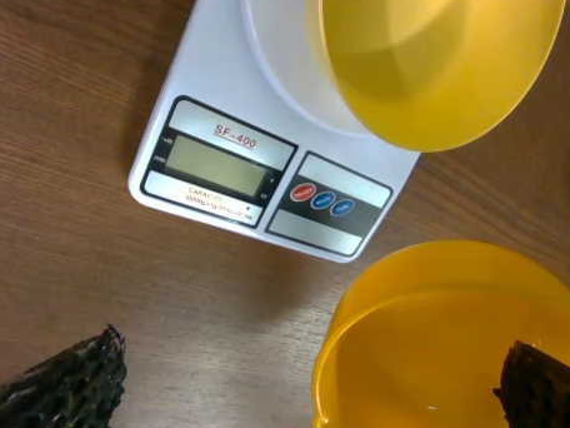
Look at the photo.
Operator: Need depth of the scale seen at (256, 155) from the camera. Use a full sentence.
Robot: The scale seen at (256, 155) lies at roughly 222 millimeters from the camera.
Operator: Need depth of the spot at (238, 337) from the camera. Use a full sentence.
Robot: The spot at (238, 337) lies at roughly 287 millimeters from the camera.
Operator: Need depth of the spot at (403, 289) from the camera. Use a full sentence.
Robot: The spot at (403, 289) lies at roughly 157 millimeters from the camera.
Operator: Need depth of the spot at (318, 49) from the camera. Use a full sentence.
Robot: The spot at (318, 49) lies at roughly 163 millimeters from the camera.
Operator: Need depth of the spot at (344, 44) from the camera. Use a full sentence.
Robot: The spot at (344, 44) lies at roughly 193 millimeters from the camera.
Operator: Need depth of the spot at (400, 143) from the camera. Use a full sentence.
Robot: The spot at (400, 143) lies at roughly 173 millimeters from the camera.
